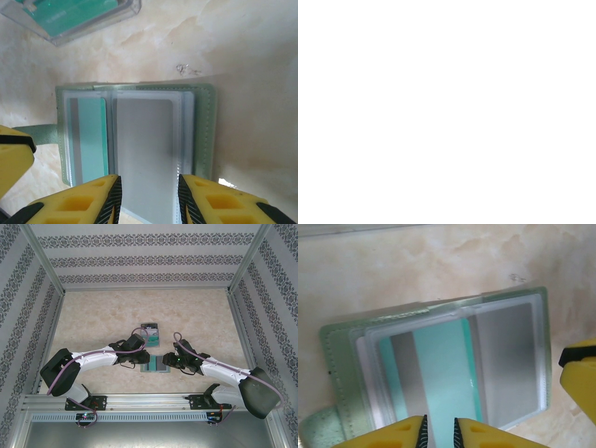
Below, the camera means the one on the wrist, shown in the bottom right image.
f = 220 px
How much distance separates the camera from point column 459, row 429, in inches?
3.1in

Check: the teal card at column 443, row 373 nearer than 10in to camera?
yes

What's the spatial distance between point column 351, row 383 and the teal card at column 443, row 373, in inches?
2.2in

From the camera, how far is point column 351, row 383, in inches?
4.5in

